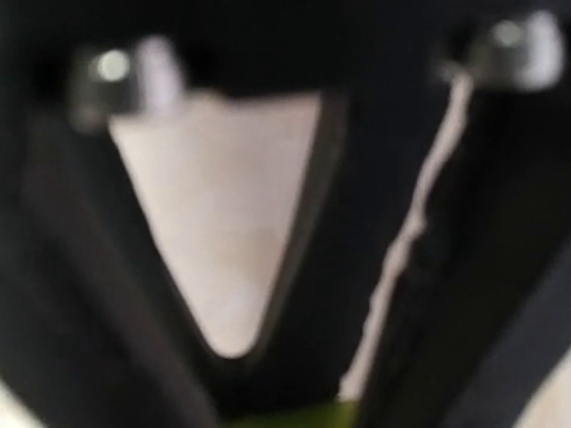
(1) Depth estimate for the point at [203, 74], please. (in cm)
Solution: 4.1 cm.
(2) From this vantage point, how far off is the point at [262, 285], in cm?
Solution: 18.4 cm.
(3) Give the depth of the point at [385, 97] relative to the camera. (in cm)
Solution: 8.3 cm.
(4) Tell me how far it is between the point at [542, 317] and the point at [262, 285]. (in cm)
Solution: 12.9 cm.
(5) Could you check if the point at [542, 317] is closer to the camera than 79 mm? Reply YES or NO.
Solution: YES.
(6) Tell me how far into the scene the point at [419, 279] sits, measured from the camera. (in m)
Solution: 0.066 m.
